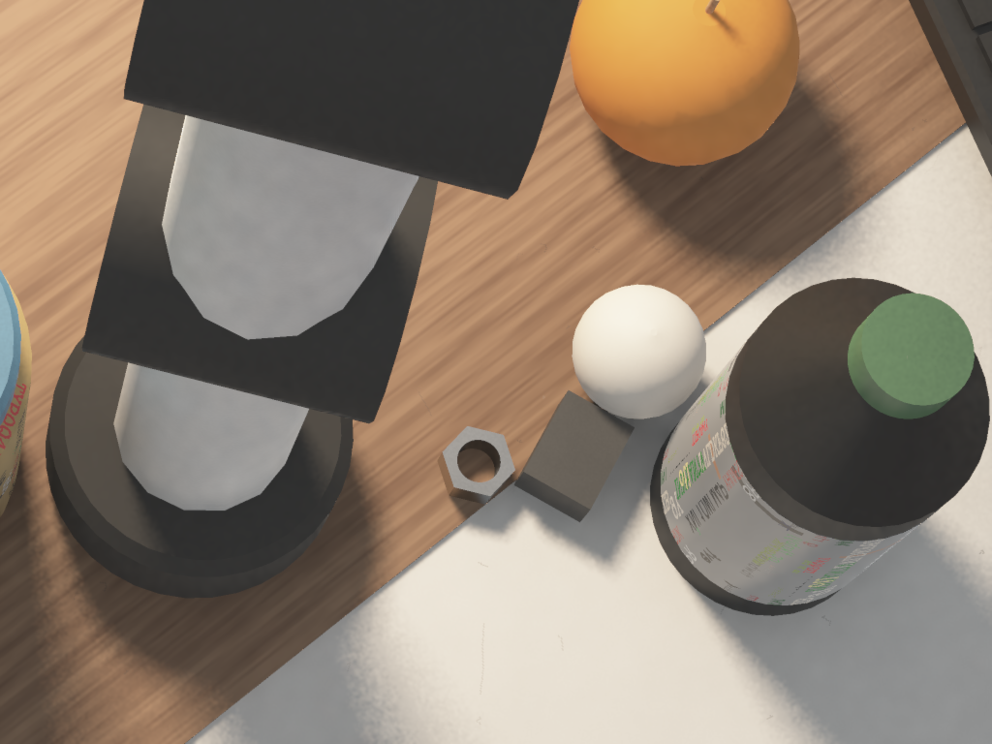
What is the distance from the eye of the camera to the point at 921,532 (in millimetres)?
1012

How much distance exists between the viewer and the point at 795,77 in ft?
3.288

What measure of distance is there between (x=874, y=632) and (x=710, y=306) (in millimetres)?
111

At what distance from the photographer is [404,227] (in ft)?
2.543

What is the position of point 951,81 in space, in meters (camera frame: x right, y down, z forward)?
(0.143, -0.091, 1.049)

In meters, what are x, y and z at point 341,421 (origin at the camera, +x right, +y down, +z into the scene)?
(-0.044, 0.014, 0.952)

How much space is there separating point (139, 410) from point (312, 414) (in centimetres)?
7.9

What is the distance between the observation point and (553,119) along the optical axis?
1.028 m

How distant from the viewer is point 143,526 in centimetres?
93.4

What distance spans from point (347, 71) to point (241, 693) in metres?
0.419

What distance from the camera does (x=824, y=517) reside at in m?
0.890

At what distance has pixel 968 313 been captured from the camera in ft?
3.396

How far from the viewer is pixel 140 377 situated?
34.03 inches

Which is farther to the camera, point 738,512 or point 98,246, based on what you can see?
point 98,246

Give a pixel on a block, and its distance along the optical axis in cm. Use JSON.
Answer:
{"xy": [574, 456], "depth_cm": 98.1}

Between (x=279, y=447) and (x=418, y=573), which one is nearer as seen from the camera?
(x=279, y=447)

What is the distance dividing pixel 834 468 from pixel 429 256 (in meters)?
0.179

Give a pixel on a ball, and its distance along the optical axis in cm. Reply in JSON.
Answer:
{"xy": [638, 352], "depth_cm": 97.0}
